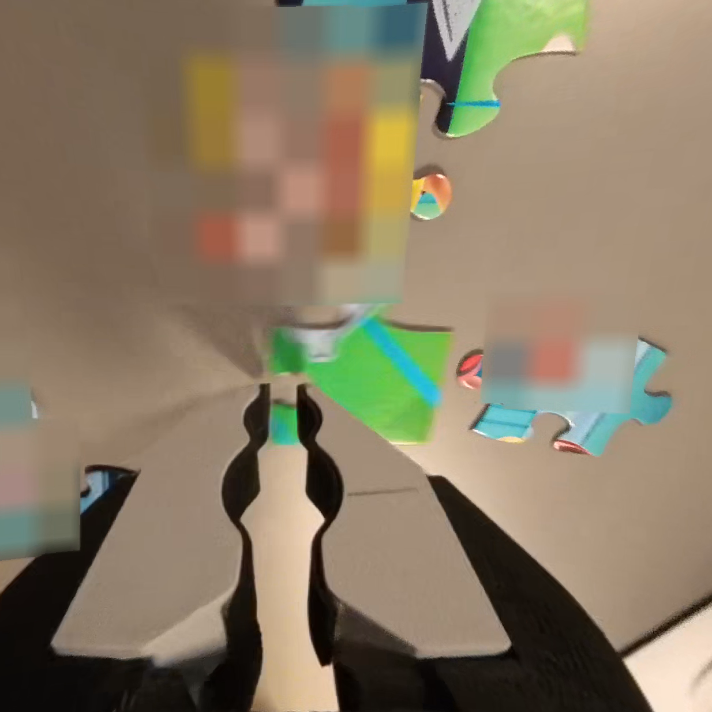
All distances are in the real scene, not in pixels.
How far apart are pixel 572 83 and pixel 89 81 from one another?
125mm

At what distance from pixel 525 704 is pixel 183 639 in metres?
0.046

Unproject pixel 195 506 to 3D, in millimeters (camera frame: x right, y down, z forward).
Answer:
(-31, 30, 81)

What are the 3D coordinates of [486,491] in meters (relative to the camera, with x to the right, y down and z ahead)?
(0.051, 0.059, 0.192)

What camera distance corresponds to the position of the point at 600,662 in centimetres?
6.2

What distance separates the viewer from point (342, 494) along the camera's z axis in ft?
0.290

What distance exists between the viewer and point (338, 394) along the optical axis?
0.163m

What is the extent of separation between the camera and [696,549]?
0.755ft

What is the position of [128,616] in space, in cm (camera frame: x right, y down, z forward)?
(-3.3, 3.9, 5.8)

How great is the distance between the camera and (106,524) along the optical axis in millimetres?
74

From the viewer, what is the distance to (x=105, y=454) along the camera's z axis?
149 mm

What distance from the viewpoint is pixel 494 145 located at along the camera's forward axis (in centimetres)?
14.9

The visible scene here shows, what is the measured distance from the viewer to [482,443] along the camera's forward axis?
0.602 ft

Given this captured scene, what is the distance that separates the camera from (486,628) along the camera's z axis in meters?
0.064
